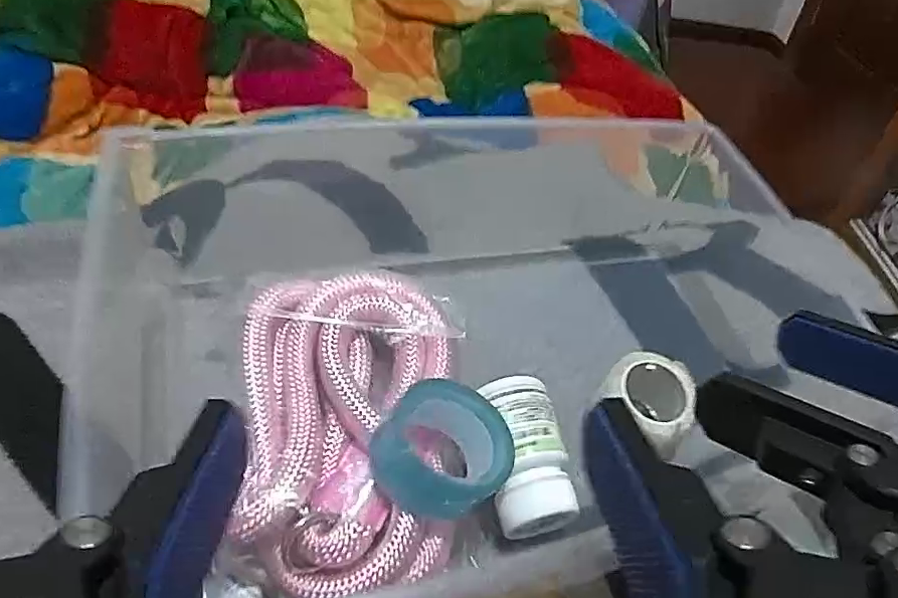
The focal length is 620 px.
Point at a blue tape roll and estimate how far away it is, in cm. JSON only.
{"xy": [447, 408], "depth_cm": 17.6}
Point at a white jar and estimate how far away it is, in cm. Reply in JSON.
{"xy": [537, 499], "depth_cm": 17.2}
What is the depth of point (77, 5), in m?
0.508
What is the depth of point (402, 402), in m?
0.175
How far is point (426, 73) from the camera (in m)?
0.712
